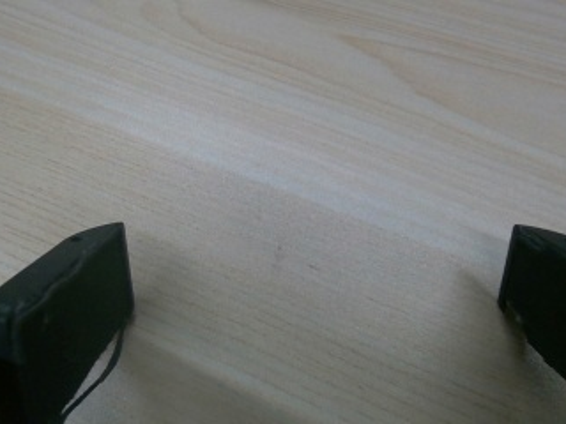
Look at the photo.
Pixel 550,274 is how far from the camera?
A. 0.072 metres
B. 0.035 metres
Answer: A.
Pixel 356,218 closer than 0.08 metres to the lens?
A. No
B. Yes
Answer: A.
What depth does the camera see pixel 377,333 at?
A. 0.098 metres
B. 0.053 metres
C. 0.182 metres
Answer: A.
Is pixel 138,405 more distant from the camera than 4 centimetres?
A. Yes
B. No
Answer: A.
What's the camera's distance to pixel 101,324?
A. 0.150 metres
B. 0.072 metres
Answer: B.
